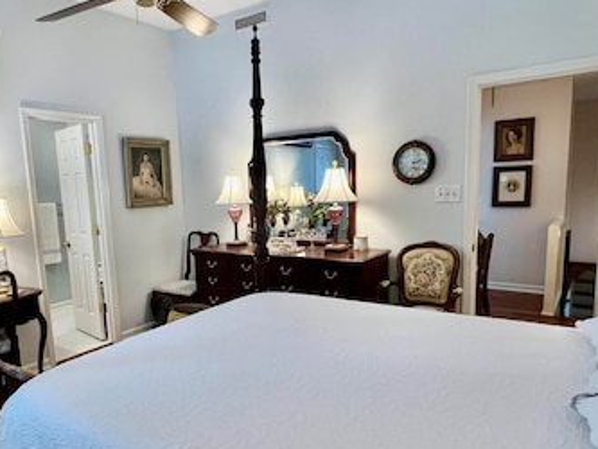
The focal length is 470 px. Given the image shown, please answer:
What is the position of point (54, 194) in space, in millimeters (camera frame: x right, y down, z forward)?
(-2755, -321, 4994)

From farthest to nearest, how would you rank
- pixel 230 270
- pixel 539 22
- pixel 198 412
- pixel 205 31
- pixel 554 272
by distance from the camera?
1. pixel 554 272
2. pixel 230 270
3. pixel 539 22
4. pixel 205 31
5. pixel 198 412

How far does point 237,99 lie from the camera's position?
4218 mm

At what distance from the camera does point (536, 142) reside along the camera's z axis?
5.45 metres

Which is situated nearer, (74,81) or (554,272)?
(74,81)

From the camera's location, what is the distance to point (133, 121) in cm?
413

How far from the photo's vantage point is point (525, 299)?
208 inches

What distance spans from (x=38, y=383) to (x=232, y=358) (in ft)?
2.02

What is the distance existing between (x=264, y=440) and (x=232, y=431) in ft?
0.29

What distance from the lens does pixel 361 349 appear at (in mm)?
1643

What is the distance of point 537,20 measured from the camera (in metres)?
3.15

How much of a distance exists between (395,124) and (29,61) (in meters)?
2.72

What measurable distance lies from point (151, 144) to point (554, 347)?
361 cm

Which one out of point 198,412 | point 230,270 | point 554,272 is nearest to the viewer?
point 198,412

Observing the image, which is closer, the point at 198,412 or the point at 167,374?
the point at 198,412

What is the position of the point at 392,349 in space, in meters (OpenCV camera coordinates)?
(0.31, 0.44, 1.65)

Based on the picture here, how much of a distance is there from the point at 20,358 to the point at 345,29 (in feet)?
11.2

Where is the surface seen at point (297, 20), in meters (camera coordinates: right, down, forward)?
(-0.05, -1.61, 3.88)

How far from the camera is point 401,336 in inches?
69.7

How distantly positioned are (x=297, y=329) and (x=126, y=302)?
276 centimetres

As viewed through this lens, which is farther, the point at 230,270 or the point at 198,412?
the point at 230,270

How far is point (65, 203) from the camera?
4.14 meters

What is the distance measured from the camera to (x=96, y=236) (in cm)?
391
